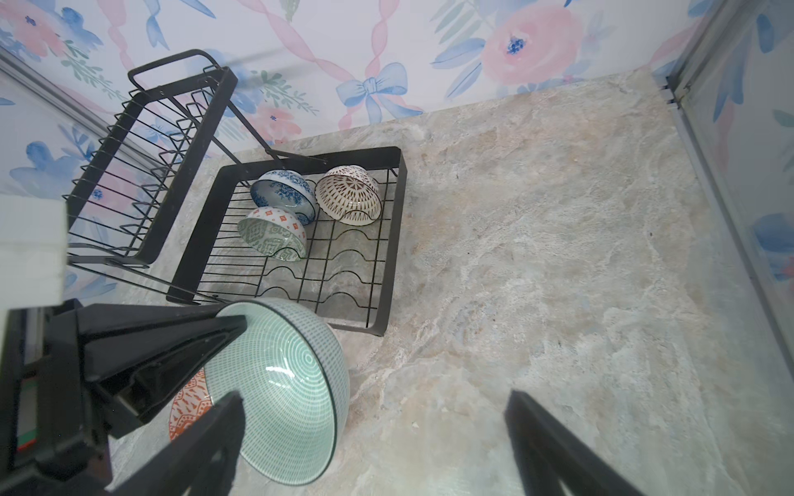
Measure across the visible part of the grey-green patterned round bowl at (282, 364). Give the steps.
Real size ≈ 11.2 cm
Opposite edges: (257, 469), (297, 303)
Size in the image = √((297 - 257)² + (469 - 303)²) = 171 px
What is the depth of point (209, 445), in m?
0.07
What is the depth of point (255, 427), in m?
0.20
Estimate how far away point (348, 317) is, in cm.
44.8
